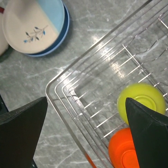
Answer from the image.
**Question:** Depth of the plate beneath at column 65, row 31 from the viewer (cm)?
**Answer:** 39.8

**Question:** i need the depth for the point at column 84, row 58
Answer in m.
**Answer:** 0.409

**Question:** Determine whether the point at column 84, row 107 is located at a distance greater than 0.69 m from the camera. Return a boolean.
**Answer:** False

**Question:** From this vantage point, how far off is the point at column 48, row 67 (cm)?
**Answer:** 44.0

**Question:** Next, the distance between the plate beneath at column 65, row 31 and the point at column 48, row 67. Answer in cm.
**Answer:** 12.3

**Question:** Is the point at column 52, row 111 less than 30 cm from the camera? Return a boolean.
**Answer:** False

